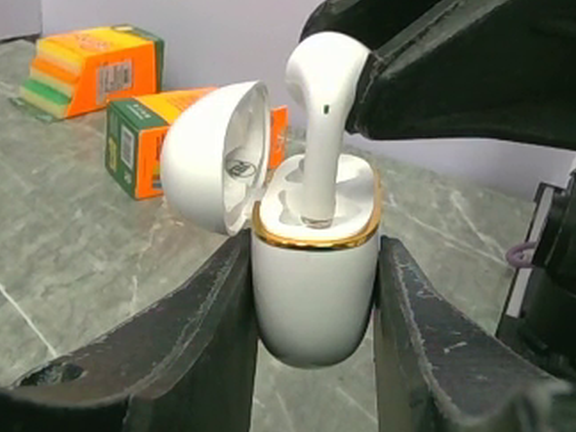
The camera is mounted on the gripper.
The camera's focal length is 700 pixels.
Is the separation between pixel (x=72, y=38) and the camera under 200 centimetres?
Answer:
yes
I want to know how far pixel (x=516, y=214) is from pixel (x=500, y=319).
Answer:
19.2 centimetres
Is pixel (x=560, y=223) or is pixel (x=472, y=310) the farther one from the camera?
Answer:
pixel (x=472, y=310)
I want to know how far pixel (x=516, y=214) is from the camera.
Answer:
70.8 centimetres
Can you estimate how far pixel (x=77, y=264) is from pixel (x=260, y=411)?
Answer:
19.7 centimetres
